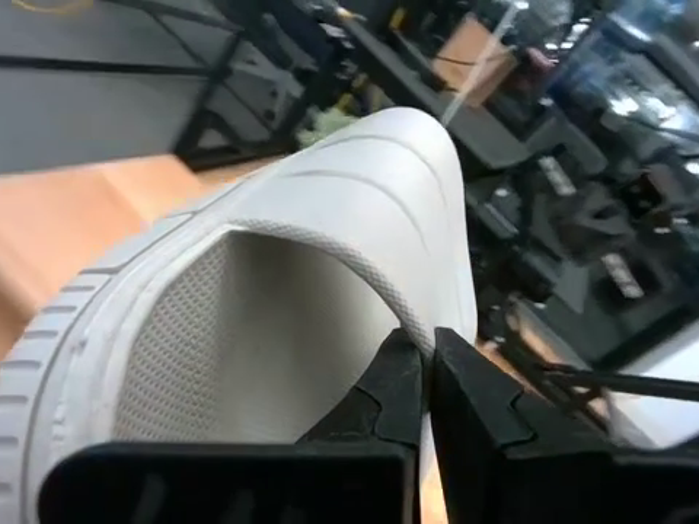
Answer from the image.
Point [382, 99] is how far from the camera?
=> 1.04 metres.
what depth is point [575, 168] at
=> 0.51 metres.
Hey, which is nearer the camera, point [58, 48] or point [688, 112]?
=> Point [58, 48].
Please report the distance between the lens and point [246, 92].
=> 3.10 metres.
